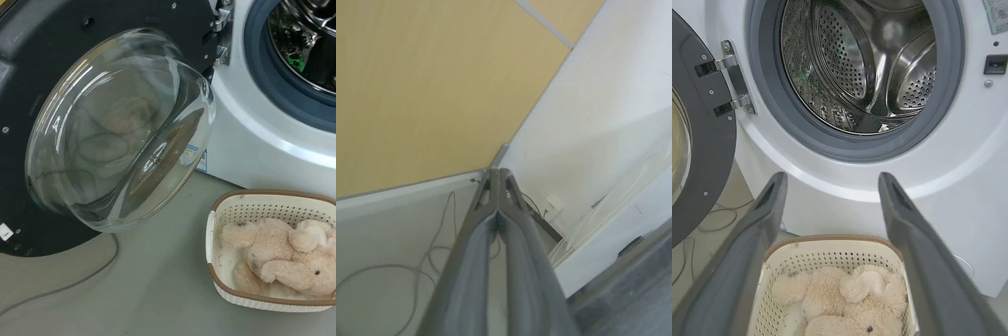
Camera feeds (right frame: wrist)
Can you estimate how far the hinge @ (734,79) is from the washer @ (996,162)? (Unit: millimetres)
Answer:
450 millimeters
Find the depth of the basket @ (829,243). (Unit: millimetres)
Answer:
507 millimeters
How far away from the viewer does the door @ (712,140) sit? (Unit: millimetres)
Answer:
408 millimeters
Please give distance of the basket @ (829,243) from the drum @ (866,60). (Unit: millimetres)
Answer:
516 millimeters
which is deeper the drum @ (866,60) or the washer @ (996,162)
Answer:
the drum
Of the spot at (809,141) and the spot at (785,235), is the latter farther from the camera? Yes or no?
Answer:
yes
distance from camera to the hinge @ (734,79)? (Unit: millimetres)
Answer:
419 millimeters
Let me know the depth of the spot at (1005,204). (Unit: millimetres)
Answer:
340 millimeters
